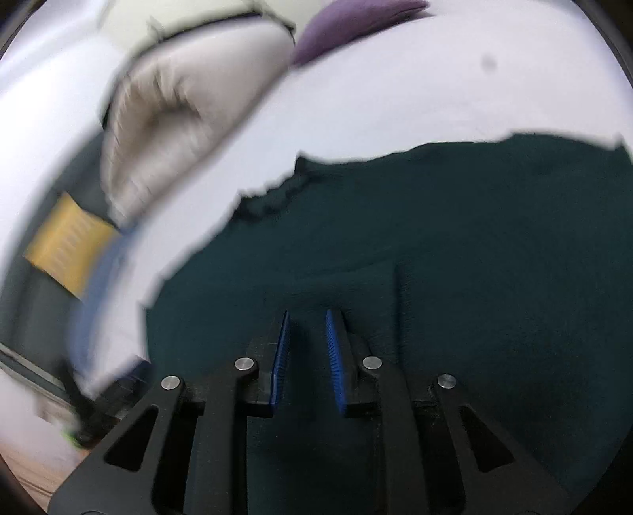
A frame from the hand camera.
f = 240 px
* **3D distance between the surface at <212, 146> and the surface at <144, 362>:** 488 mm.
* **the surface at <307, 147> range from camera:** 267 mm.
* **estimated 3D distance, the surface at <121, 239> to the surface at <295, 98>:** 874 mm.
